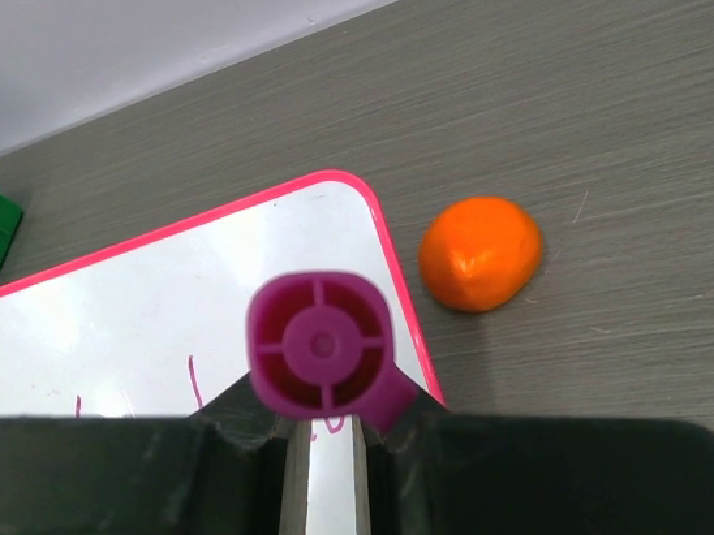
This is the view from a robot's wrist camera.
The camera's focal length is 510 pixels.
sensor-to-spot at column 619, row 303 distance ... 334 millimetres
Distance (the spot at column 482, row 26, the spot at column 619, row 303) ... 309 millimetres
distance between the spot at column 407, row 311 and the spot at column 448, row 396 ... 123 millimetres
depth reading for the spot at column 482, row 26 ... 499 millimetres
the spot at column 450, row 21 or the spot at column 448, row 396 farther away ... the spot at column 450, row 21
